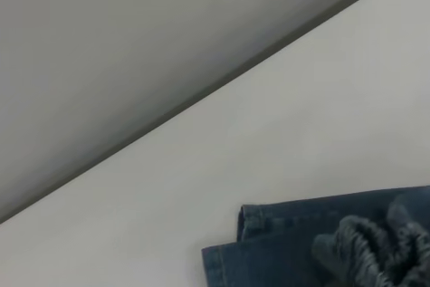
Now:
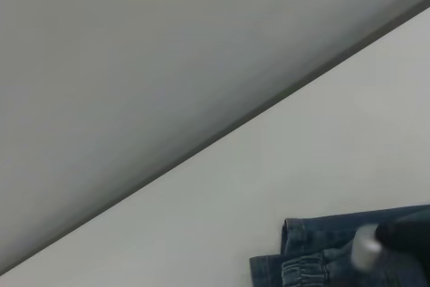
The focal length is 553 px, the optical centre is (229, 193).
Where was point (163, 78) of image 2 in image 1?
[108, 45]
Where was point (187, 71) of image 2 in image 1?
[136, 38]
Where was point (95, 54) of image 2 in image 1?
[28, 16]
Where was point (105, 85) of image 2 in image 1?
[41, 52]
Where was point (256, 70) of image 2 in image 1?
[212, 38]
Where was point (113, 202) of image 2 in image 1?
[57, 181]
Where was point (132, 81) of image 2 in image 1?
[73, 48]
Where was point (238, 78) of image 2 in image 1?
[193, 47]
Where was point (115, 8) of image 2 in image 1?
out of view
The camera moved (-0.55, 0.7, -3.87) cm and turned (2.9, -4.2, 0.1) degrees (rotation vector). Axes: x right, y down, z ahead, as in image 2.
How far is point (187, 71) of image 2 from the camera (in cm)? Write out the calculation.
In image 1: (136, 38)
Lens distortion: small
Without the rotation = (136, 38) rotated by (-2.9, 4.2, -0.1) degrees = (178, 69)
Parallax in x = 178 - 187 = -9 px, too small to triangulate
Depth ≈ 55.2 cm
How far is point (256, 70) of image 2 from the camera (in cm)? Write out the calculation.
In image 1: (212, 38)
Lens distortion: small
Without the rotation = (212, 38) rotated by (-2.9, 4.2, -0.1) degrees = (252, 68)
Parallax in x = 252 - 256 = -4 px, too small to triangulate
Depth ≈ 61.6 cm
